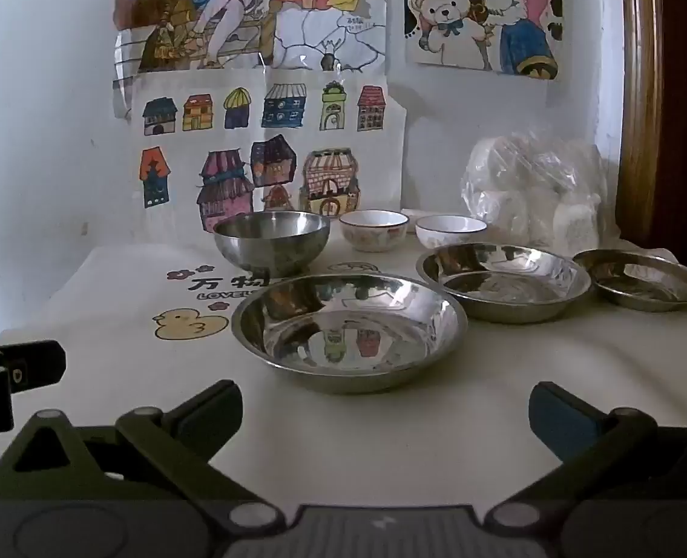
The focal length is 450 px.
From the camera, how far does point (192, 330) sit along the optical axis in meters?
0.354

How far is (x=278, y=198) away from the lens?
596 millimetres

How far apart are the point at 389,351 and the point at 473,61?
468 mm

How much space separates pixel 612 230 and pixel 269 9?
530 mm

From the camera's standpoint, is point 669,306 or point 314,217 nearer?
point 669,306

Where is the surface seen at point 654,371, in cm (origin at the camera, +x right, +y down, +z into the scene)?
(22.7, 6.9, 26.8)

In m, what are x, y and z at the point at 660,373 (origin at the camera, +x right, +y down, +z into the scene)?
(0.230, 0.071, 0.264)

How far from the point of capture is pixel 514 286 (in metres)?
0.418

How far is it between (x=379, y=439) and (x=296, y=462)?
0.048m

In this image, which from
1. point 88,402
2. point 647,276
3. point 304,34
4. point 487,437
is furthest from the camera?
point 304,34

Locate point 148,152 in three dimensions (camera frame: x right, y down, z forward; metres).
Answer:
(-0.264, -0.166, 0.546)

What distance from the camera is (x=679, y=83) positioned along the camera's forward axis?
18.61 inches

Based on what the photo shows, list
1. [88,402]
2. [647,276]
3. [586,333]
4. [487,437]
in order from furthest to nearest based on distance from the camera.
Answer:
1. [647,276]
2. [586,333]
3. [88,402]
4. [487,437]

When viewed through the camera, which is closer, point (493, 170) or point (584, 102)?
point (493, 170)

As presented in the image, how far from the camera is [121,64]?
0.493 m

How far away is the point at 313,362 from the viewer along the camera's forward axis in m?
0.300

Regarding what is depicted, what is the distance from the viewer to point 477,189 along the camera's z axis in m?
0.550

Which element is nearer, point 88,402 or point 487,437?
point 487,437

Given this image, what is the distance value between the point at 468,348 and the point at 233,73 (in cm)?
44.7

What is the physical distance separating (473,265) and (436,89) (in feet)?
0.947

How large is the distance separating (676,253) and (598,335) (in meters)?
0.405

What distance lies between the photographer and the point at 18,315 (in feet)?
1.908

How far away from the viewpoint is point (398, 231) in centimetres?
52.7
